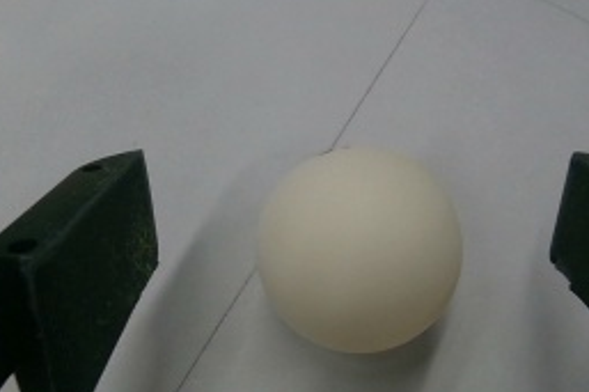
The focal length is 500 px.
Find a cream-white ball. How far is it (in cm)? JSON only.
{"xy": [358, 251], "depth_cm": 8.3}
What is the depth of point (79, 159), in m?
0.123
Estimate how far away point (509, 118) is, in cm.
13.9
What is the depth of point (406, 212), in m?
0.085
